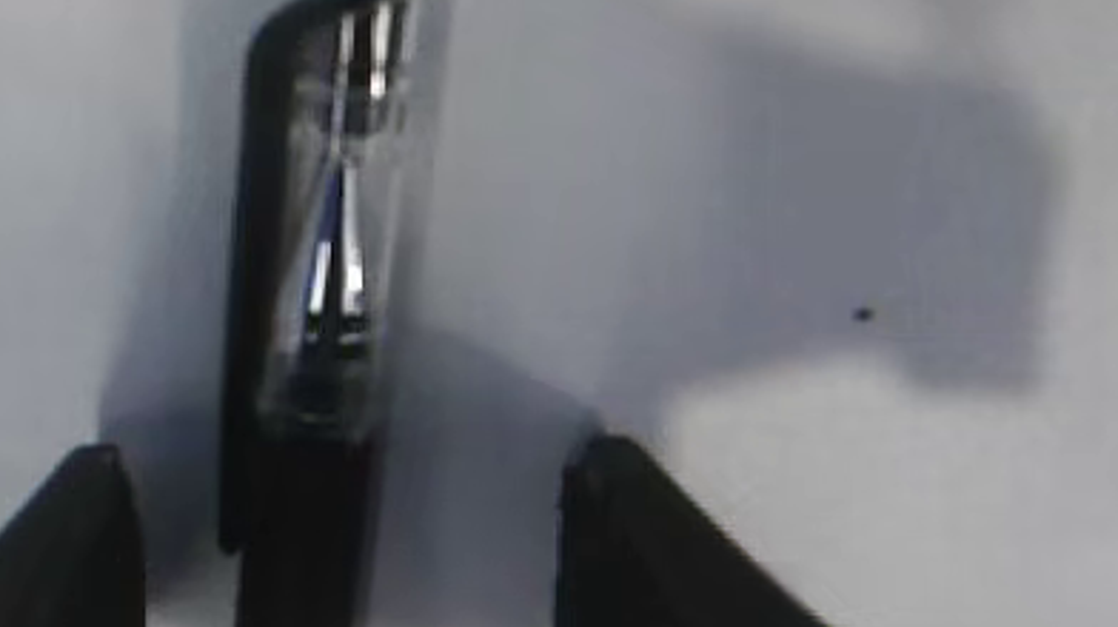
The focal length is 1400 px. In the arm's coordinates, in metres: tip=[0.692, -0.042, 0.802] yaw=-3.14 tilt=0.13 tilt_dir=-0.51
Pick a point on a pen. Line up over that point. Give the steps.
Pen: at (326, 300)
Going straight down, the gripper lands at: (338, 480)
Offset right in the image ≈ -0.001 m
Offset up in the image ≈ 0.018 m
Image right, in the arm's axes = (cos(yaw), sin(yaw)) = (cos(-3.14), sin(-3.14)) = (-1.000, -0.002)
Image up, in the arm's axes = (-sin(yaw), cos(yaw)) = (0.002, -1.000)
Move = offset right * image right + offset up * image up = -0.001 * (-1.000, -0.002) + 0.018 * (0.002, -1.000) = (0.001, -0.018) m
Target = tip + move = (0.692, -0.042) + (0.001, -0.018) = (0.693, -0.060) m
Distance to move = sqrt(0.001^2 + (-0.018)^2) = 0.018 m
Lined up to begin with (within 0.02 m)? 0.018 < 0.02, so yes
